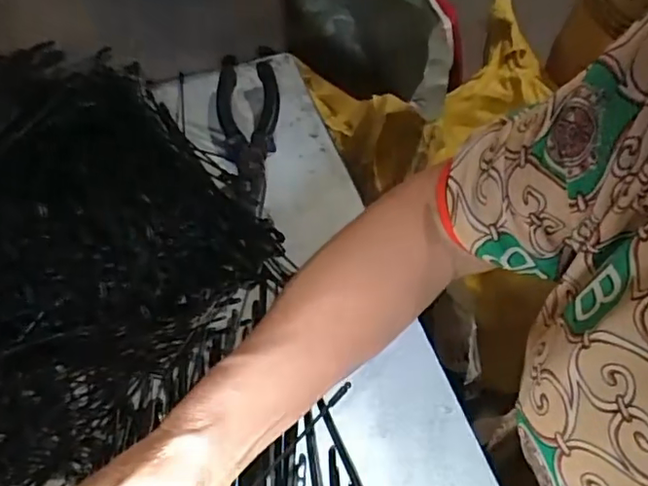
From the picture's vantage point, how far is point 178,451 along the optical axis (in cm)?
23.4

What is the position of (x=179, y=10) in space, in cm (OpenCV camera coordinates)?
(-12.3, -19.8, 51.9)

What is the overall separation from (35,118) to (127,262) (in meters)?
0.15

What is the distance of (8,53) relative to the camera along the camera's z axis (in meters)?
0.50

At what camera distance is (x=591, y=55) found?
961 mm

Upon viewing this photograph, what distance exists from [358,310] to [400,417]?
0.08 meters

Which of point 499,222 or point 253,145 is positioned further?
point 253,145

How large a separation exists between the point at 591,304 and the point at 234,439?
0.17 meters

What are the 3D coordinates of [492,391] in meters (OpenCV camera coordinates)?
(0.308, 0.271, 1.039)

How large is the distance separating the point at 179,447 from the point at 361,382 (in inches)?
5.52

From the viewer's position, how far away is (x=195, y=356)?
0.37 metres

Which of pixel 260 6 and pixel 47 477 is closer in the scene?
pixel 47 477

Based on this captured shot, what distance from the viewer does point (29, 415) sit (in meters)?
0.34

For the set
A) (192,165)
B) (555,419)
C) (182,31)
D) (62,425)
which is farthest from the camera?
(182,31)

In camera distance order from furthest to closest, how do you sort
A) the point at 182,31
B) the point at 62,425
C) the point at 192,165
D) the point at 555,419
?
the point at 182,31, the point at 192,165, the point at 62,425, the point at 555,419

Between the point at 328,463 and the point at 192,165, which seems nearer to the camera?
the point at 328,463

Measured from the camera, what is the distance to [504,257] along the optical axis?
313 mm

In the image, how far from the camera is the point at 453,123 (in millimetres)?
865

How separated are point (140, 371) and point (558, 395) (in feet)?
0.80

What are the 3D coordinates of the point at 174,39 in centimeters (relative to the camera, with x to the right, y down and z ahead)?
(-13.2, -17.9, 53.7)

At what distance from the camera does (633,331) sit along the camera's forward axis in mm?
217

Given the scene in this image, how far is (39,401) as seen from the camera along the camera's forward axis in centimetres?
34.8

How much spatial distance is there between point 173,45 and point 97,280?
0.831 feet
